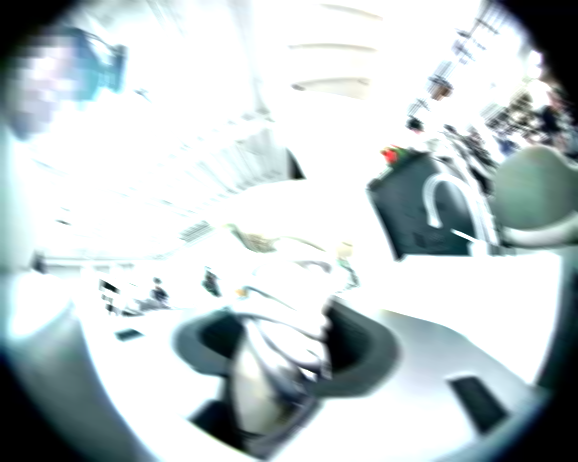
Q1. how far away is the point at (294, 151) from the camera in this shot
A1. 81in

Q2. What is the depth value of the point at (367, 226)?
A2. 34in

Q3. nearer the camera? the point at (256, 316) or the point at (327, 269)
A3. the point at (256, 316)

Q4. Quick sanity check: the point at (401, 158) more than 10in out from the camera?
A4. yes

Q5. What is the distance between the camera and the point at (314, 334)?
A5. 3in

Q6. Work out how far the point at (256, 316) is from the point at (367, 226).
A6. 38in

